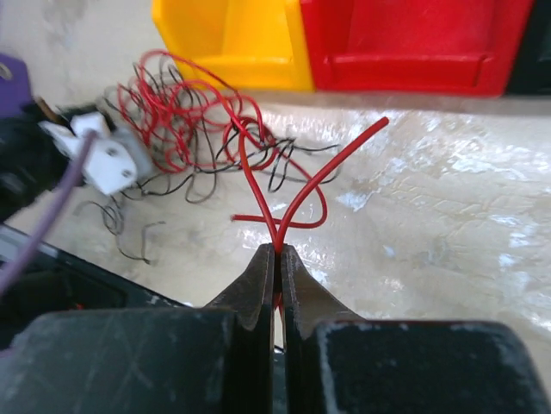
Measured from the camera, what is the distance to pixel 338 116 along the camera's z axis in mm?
274

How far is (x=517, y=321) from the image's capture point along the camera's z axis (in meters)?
0.224

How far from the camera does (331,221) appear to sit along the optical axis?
0.277 m

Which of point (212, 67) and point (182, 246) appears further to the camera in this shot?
point (182, 246)

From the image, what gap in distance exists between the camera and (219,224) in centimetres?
32.4

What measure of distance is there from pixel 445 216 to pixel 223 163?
0.196 m

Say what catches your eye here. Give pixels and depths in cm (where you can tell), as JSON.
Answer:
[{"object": "red cable", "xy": [344, 156]}, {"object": "yellow bin", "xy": [232, 42], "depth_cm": 31.1}]

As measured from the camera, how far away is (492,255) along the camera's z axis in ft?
0.752

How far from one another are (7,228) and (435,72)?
561 millimetres

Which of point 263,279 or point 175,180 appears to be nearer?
point 263,279

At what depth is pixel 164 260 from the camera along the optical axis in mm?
353

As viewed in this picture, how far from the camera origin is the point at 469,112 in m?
0.234

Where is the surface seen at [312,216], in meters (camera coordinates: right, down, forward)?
(0.026, 0.003, 0.284)

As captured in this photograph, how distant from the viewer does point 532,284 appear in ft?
0.721

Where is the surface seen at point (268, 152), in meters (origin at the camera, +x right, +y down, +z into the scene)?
(-0.013, -0.053, 0.300)

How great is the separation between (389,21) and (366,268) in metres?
0.188

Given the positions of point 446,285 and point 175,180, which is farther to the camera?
point 175,180
